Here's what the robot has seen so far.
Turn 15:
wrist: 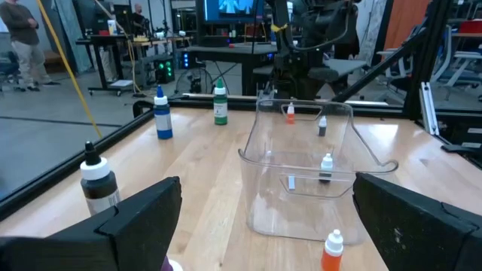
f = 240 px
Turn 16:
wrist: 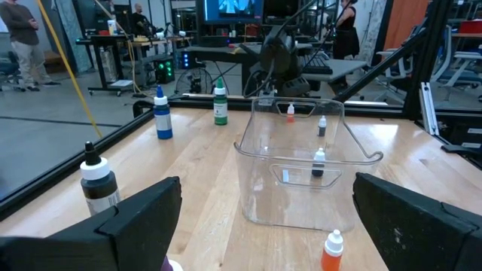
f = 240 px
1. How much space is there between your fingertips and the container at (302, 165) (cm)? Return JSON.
{"result_cm": 14.9}
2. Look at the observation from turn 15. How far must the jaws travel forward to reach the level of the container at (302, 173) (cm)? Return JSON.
{"result_cm": 12.8}
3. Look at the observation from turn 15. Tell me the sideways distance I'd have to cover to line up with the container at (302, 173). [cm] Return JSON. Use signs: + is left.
{"left_cm": -5.1}
